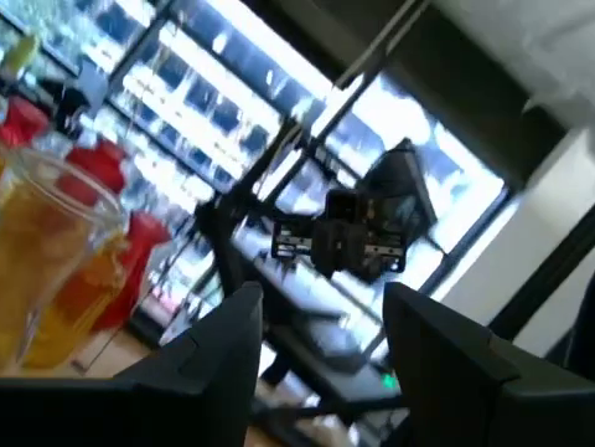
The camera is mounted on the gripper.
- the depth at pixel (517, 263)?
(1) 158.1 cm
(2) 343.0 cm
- 2
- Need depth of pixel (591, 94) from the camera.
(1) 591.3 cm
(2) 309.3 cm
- 2
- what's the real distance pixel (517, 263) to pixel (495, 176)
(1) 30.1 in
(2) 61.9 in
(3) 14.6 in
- 1
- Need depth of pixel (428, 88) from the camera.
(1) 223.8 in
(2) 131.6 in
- 2
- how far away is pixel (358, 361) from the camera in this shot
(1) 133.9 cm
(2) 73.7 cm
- 1
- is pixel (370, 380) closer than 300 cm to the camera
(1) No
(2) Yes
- 2
